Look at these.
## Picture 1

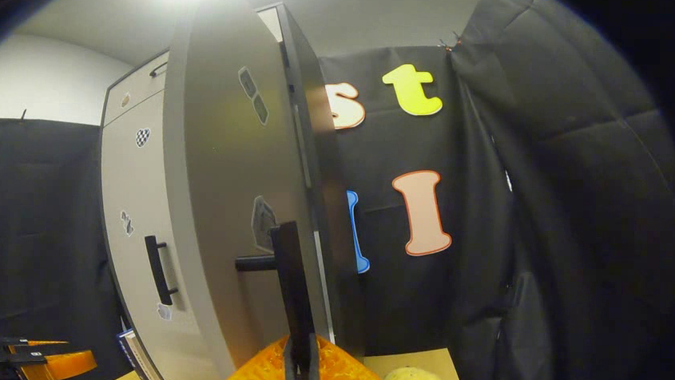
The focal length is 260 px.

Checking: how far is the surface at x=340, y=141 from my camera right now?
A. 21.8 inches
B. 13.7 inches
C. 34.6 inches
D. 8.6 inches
C. 34.6 inches
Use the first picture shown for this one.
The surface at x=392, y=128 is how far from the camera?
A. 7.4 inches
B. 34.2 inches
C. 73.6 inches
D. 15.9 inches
B. 34.2 inches
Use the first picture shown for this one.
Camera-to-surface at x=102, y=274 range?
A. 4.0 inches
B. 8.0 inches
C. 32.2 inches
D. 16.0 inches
C. 32.2 inches
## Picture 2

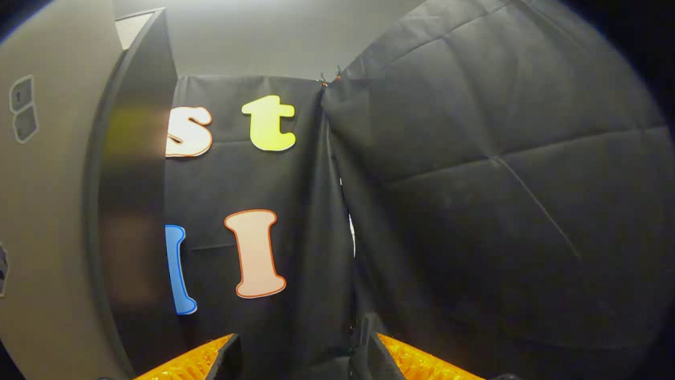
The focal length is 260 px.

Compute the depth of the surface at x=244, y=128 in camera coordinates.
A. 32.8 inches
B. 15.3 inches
A. 32.8 inches
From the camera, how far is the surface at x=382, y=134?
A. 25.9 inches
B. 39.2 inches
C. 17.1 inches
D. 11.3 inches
A. 25.9 inches
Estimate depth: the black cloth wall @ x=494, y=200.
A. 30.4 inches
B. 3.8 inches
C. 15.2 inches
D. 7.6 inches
C. 15.2 inches
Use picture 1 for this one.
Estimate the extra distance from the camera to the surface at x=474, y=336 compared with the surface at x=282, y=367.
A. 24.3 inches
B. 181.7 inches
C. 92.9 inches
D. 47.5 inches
A. 24.3 inches
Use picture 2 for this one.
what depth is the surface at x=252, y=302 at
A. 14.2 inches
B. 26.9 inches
B. 26.9 inches
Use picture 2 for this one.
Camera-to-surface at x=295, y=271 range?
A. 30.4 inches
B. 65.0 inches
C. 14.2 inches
A. 30.4 inches
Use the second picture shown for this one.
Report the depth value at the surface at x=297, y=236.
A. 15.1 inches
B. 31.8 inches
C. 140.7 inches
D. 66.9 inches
B. 31.8 inches
